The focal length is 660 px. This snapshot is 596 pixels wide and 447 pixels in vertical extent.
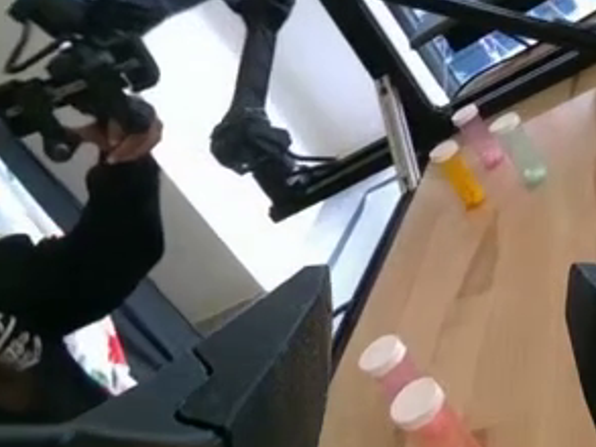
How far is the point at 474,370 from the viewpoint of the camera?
15.85 inches

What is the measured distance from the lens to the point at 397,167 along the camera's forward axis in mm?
755

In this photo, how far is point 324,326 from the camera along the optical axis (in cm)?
9.6

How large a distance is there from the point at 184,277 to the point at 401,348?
322.0 centimetres

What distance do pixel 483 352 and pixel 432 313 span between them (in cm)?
8.2

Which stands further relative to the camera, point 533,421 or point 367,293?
point 367,293

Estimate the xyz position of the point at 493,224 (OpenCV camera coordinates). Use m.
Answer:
(0.166, 0.001, 0.543)

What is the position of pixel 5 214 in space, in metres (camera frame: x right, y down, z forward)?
(-1.089, -0.042, 2.684)

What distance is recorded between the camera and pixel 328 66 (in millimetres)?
3605

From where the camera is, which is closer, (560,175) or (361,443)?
(361,443)

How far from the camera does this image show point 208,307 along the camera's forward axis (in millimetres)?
3576

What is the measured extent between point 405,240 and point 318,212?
28.4 cm

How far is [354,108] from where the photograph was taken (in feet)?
12.12

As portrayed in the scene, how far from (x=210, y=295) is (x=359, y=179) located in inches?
107.15

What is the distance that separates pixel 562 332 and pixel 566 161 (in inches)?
8.71

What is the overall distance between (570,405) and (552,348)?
1.96 inches

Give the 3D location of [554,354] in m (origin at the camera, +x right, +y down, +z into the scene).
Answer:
(0.147, 0.075, 0.365)

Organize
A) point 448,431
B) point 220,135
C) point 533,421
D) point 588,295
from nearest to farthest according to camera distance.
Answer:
point 588,295, point 448,431, point 533,421, point 220,135

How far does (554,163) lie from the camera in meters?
0.56

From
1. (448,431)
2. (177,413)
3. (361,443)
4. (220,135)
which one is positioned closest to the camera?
(177,413)

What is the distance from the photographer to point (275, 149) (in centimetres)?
94.9

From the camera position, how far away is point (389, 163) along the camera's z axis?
86.8 cm

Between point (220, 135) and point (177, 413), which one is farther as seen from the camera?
point (220, 135)
